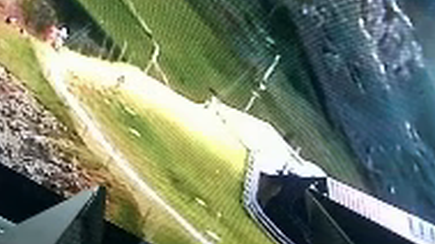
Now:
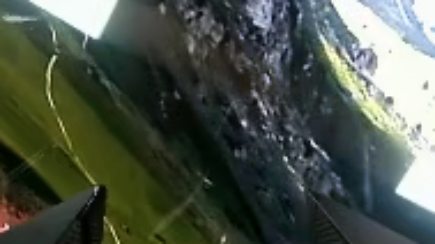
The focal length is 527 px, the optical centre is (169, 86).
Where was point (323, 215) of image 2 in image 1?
on the gripper
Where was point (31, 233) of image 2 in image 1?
on the gripper
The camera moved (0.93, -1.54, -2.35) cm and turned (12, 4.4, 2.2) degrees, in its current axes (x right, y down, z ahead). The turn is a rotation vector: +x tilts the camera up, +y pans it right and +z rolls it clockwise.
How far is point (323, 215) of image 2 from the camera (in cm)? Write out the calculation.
Same point in image 1: it moves with the camera, so can't triangulate
Depth ≈ 17.2 cm
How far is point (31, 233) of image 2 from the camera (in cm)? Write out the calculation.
Same point in image 1: it moves with the camera, so can't triangulate
Depth ≈ 14.5 cm
